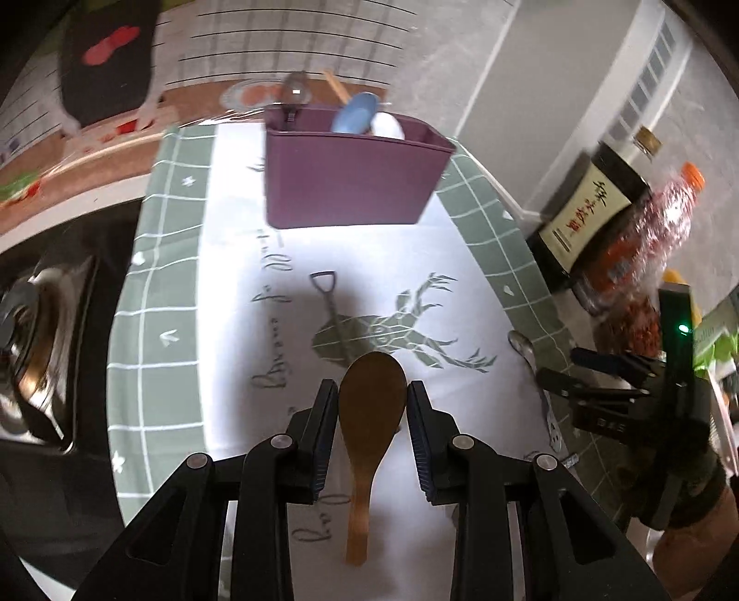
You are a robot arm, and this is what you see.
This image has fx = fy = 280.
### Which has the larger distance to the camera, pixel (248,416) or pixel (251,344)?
pixel (251,344)

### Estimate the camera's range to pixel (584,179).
roughly 24.0 cm

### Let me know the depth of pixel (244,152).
roughly 28.7 cm

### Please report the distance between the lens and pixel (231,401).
roughly 17.1 cm

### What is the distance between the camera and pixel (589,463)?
roughly 20.4 cm

